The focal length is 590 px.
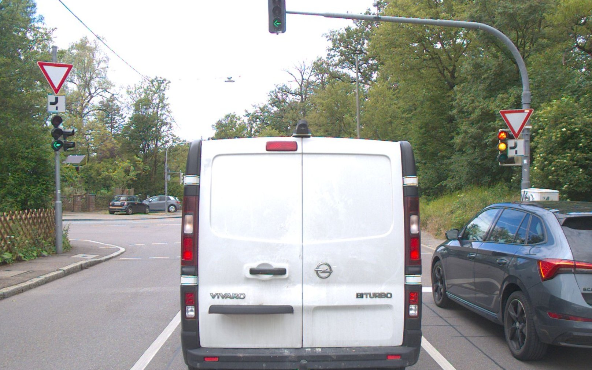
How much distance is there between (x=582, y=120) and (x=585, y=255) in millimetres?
15199

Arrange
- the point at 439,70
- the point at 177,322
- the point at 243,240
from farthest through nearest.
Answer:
1. the point at 439,70
2. the point at 177,322
3. the point at 243,240

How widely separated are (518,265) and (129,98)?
222 feet

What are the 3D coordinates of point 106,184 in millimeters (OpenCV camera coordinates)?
(-16508, -13, 51392)

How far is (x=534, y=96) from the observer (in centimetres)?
2108

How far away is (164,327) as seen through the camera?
6.86 m

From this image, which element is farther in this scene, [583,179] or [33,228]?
[583,179]

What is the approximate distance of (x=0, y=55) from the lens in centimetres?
1645

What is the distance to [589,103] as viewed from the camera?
764 inches

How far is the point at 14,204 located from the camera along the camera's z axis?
48.8 ft

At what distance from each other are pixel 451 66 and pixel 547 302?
27.8 meters

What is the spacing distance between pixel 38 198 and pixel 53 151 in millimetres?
1301

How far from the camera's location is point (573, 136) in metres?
18.8

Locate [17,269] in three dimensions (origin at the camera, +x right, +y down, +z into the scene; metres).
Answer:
(-5.51, 1.59, 11.66)

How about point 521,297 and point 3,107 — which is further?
point 3,107

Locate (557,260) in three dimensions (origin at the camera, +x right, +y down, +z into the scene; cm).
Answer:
(232, 64, 523)

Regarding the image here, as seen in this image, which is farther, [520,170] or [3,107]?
[520,170]

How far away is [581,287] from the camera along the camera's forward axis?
4994 millimetres

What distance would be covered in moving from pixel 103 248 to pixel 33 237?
3.93 metres

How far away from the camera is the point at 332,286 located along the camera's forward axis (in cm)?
413

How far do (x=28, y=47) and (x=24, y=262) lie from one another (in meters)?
6.29

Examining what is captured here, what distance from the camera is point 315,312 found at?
4188 mm

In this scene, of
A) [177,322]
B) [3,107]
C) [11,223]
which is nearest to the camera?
[177,322]
